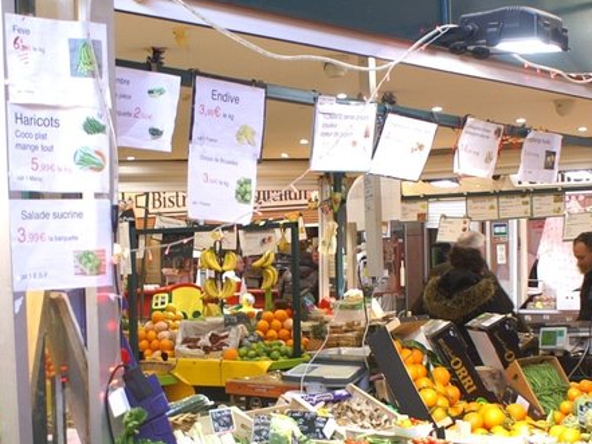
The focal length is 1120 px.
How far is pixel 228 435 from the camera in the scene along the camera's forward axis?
13.5 ft

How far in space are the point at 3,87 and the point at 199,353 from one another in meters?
5.43

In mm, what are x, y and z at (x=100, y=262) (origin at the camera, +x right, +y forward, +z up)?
(-567, 3227, -117)

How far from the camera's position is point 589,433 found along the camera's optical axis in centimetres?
536

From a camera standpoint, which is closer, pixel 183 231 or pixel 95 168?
pixel 95 168

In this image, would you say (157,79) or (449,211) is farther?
(449,211)

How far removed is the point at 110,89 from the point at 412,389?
247 centimetres

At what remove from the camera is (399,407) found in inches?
207

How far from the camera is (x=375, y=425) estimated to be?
198 inches

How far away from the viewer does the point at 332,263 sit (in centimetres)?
931

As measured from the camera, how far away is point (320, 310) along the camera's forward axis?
28.3ft

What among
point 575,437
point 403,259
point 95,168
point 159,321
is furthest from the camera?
point 403,259

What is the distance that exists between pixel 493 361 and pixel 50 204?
341 cm

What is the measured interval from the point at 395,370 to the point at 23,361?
2.51 meters

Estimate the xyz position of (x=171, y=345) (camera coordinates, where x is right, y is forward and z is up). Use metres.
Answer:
(-0.96, 8.57, -0.95)

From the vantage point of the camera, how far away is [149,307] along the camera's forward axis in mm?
10534

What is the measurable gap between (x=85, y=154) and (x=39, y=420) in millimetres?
769

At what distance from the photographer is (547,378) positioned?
628cm

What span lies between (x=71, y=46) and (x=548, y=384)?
3.92 meters

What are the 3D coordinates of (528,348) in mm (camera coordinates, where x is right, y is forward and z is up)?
(1522, 7405, -832)

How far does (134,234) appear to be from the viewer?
25.2 ft

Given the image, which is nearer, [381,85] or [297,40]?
[297,40]

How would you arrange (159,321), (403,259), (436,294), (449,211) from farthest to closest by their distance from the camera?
(403,259) > (449,211) > (159,321) > (436,294)
